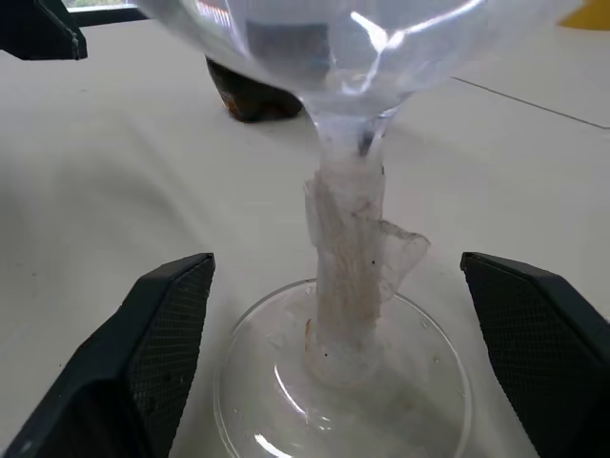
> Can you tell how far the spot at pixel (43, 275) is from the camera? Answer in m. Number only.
0.135
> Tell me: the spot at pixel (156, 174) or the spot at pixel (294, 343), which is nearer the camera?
spot at pixel (294, 343)
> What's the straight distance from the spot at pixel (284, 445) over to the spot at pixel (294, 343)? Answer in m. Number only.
0.027
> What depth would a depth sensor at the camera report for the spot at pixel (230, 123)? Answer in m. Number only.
0.234
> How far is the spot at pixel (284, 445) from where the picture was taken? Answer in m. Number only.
0.091
